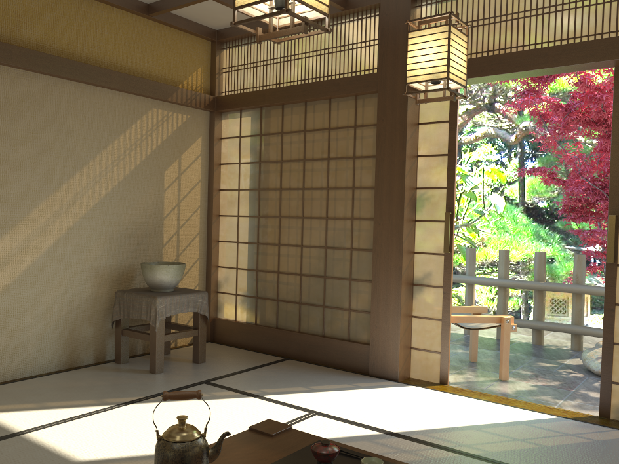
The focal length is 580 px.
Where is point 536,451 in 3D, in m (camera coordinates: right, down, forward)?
(1.21, 1.17, 3.11)

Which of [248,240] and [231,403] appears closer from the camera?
[231,403]

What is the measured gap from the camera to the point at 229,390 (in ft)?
13.2

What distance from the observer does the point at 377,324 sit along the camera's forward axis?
452cm

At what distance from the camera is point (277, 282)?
17.1 feet

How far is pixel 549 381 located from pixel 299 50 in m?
3.55

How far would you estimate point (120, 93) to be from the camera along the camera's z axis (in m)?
4.81

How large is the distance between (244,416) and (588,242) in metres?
4.88

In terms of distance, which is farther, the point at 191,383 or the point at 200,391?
the point at 191,383

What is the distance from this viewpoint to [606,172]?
6.61 metres

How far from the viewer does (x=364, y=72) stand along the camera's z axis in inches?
185

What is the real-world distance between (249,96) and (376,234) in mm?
1829

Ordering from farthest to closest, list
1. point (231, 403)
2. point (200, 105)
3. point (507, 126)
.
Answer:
point (507, 126), point (200, 105), point (231, 403)

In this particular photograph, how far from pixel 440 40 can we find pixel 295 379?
270 centimetres

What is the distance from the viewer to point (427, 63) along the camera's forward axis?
2.71m

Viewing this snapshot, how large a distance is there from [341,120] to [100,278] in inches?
93.2

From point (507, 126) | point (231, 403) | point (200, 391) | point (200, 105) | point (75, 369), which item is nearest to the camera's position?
point (200, 391)

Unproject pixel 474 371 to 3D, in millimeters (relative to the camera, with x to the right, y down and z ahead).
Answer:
(1475, 1247, 5216)

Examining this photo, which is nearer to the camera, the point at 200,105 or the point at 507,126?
the point at 200,105

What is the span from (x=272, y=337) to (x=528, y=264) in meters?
6.10

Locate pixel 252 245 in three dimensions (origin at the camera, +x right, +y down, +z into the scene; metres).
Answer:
(-0.53, 0.13, 5.41)

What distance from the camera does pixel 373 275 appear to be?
4538 millimetres

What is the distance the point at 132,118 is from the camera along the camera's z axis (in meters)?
4.91
